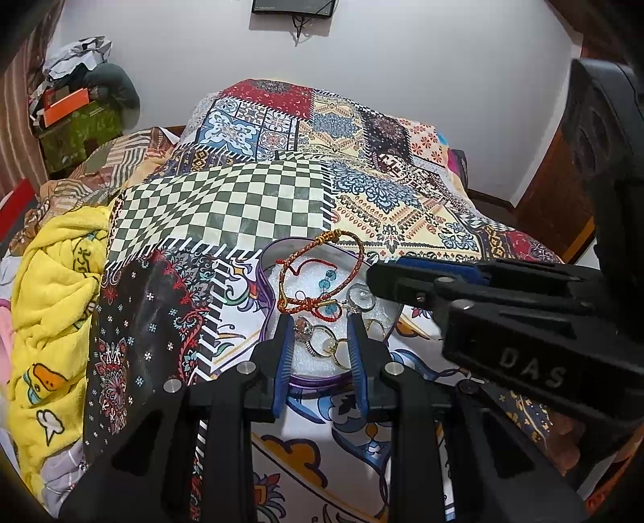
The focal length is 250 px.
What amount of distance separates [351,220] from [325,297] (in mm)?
101

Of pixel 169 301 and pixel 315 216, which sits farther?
pixel 315 216

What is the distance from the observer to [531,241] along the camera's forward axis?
275 millimetres

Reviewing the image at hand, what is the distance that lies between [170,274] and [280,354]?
13.0 centimetres

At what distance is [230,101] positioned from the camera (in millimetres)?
453

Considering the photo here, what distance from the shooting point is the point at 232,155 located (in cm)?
39.9

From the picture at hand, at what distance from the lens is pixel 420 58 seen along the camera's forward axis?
37.83 inches

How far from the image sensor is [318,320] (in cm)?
14.6

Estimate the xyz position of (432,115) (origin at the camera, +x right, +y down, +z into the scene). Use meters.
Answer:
(0.683, -0.895, 1.241)

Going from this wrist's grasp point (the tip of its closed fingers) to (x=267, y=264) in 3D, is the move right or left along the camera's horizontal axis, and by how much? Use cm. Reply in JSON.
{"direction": "left", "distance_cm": 3.4}

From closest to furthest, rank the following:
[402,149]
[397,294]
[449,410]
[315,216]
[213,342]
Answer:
[449,410] < [397,294] < [213,342] < [315,216] < [402,149]

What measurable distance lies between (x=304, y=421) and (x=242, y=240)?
14.6cm

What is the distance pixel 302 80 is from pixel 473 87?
41.65 inches

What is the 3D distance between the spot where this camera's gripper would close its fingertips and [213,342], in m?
0.07

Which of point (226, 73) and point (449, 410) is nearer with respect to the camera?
point (449, 410)

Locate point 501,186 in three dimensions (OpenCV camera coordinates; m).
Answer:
(1.523, -0.621, 1.646)

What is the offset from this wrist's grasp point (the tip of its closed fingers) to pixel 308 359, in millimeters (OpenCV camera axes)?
(-8, 20, -2)

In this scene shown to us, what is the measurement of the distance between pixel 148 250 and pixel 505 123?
6.652ft

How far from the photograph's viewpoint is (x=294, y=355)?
0.13m

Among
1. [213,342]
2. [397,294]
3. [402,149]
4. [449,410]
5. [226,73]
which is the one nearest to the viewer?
[449,410]

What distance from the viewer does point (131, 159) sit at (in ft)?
1.98

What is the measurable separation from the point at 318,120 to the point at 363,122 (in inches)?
4.88

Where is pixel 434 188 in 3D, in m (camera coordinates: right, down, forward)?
(0.276, -0.175, 0.552)

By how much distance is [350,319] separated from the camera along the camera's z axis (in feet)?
0.38

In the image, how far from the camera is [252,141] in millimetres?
459

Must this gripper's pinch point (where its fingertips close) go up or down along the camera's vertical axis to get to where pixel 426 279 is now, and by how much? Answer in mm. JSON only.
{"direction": "up", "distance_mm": 26}

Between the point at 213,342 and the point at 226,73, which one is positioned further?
the point at 226,73
